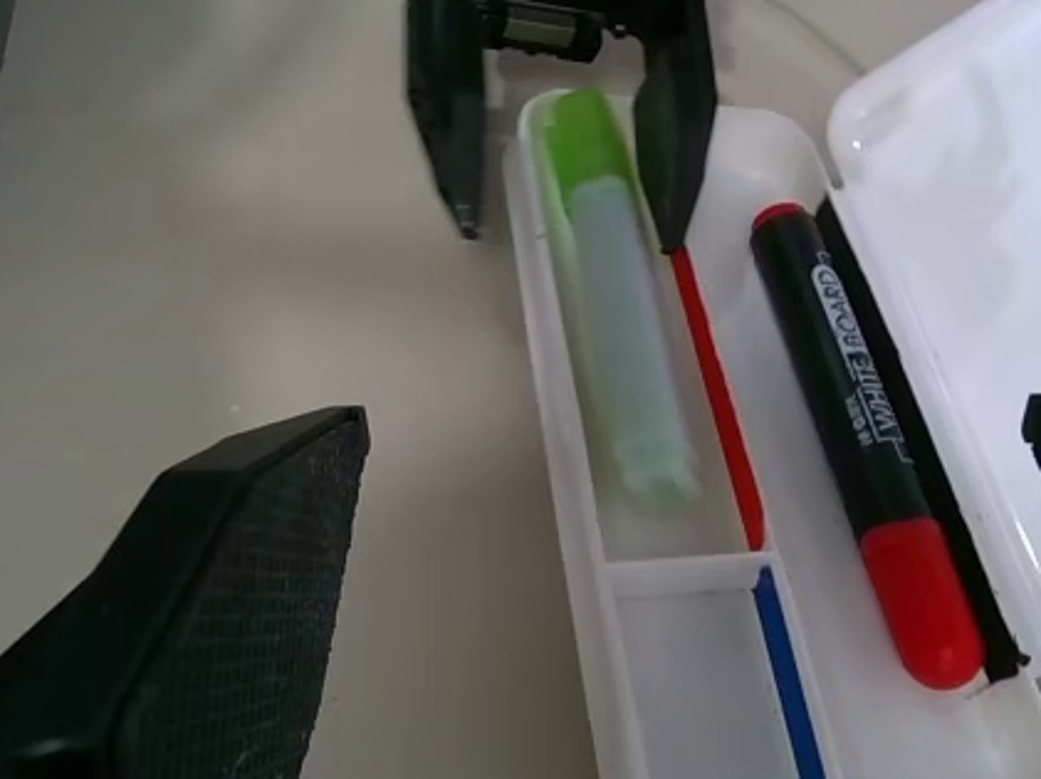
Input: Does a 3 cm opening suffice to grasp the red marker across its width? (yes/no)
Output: Yes
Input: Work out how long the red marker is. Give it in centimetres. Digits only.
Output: 13.3
